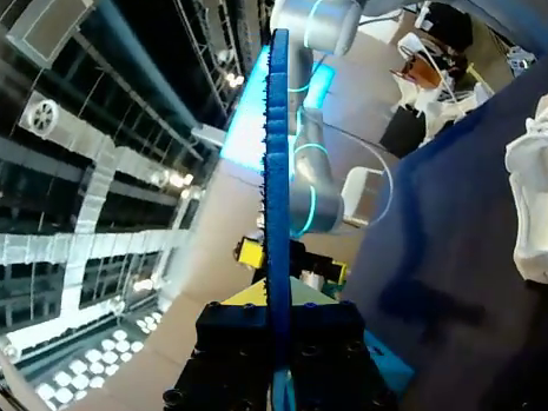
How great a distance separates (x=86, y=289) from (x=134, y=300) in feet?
6.134

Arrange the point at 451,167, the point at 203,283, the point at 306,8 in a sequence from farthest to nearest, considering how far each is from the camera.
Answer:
the point at 203,283 → the point at 451,167 → the point at 306,8

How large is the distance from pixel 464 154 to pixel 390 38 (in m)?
2.697

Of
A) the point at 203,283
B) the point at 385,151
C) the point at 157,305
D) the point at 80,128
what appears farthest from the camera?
the point at 157,305

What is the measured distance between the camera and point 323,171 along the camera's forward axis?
0.501 metres

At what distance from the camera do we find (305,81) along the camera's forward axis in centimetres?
51.8

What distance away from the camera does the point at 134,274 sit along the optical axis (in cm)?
595.6

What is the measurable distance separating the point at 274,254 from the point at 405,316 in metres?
0.583

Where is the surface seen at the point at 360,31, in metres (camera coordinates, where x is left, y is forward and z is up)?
(-1.022, 2.311, 2.062)

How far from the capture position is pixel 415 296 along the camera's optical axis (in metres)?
0.500

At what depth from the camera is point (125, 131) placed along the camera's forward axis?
15.057 ft

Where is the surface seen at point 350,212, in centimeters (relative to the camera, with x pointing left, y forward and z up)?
(-56.7, 179.4, -5.8)

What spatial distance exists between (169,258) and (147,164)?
2923 mm

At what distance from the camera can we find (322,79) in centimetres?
181.7

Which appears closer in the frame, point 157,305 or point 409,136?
point 409,136

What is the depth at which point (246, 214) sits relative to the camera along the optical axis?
249.0cm

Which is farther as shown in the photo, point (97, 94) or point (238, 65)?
point (238, 65)

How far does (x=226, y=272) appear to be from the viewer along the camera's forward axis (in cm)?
257.5

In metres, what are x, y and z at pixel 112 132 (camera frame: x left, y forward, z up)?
(3.429, 4.299, 1.448)

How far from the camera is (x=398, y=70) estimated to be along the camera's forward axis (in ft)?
7.254

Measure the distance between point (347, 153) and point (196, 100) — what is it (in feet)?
17.514

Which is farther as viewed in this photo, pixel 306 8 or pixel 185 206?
pixel 185 206

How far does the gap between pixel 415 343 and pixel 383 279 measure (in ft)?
0.993
